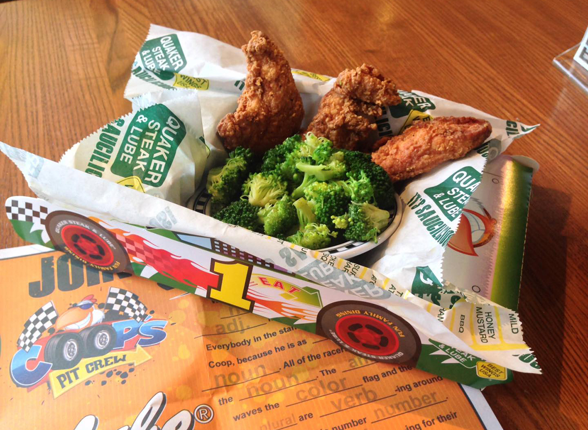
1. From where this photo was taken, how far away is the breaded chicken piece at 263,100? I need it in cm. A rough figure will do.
46 centimeters
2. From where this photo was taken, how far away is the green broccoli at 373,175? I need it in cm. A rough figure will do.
42 centimeters
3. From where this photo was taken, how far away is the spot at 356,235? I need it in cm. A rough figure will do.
40 centimeters
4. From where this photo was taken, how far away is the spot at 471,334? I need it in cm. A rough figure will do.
37 centimeters
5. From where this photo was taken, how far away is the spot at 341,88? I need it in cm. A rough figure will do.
46 centimeters
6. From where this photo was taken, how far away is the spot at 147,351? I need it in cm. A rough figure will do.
41 centimeters
